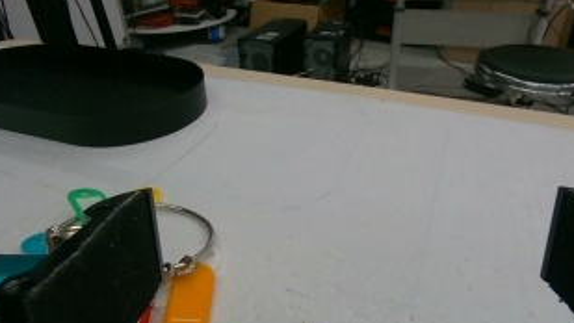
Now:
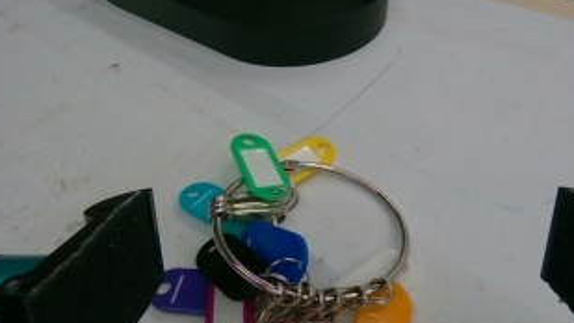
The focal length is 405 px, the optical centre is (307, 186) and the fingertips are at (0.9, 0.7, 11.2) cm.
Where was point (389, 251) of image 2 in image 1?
[200, 247]
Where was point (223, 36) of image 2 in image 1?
[69, 129]
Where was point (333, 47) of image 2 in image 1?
[162, 127]
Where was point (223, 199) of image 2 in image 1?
[58, 228]
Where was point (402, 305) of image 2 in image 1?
[206, 276]
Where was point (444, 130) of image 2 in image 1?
[247, 169]
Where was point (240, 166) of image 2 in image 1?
[75, 208]
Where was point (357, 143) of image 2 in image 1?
[180, 187]
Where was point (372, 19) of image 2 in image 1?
[191, 105]
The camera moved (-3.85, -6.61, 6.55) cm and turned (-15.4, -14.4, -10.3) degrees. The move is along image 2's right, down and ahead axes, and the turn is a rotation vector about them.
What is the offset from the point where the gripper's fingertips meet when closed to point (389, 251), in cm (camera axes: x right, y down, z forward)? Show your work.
In image 1: (200, 247)
Lens distortion: small
Without the rotation = (200, 247) rotated by (15.4, 14.4, 10.3) degrees = (305, 127)
Shift in y = 127 - 251 = -124 px
Pixels from centre = 127 - 186 = -59 px
Depth = (focal length · move down - pixels from centre · move ahead) / shift = (405 · (-6.61) - (-59) · 6.55) / (-124) = (-2677.05 - (-386.45)) / (-124) = -2290.6 / (-124) = 18.5 cm
Right of the camera = (x - centre x) · depth / focal length = (389 - 307) · 18.5 / 405 = 3.7 cm
Down from the camera = (y - centre y) · depth / focal length = (251 - 186) · 18.5 / 405 = 3.0 cm
Offset = (right, down, depth) - fingertips = (3.7, 3.0, 18.5) - (0.9, 0.7, 11.2) = (2.8, 2.3, 7.3) cm
If I closed now, would that point be between the fingertips? no
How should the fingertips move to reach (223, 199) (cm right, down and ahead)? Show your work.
In image 1: (58, 228)
Lens distortion: small
Without the rotation = (58, 228) rotated by (15.4, 14.4, 10.3) degrees = (184, 87)
Shift in y = 87 - 199 = -112 px
Pixels from centre = 87 - 186 = -99 px
Depth = (focal length · move down - pixels from centre · move ahead) / shift = (405 · (-6.61) - (-99) · 6.55) / (-112) = (-2677.05 - (-648.45)) / (-112) = -2028.6 / (-112) = 18.1 cm
Right of the camera = (x - centre x) · depth / focal length = (223 - 307) · 18.1 / 405 = -3.8 cm
Down from the camera = (y - centre y) · depth / focal length = (199 - 186) · 18.1 / 405 = 0.6 cm
Offset = (right, down, depth) - fingertips = (-3.8, 0.6, 18.1) - (0.9, 0.7, 11.2) = (-4.7, -0.1, 6.9) cm
If I closed now, would that point be between the fingertips? no
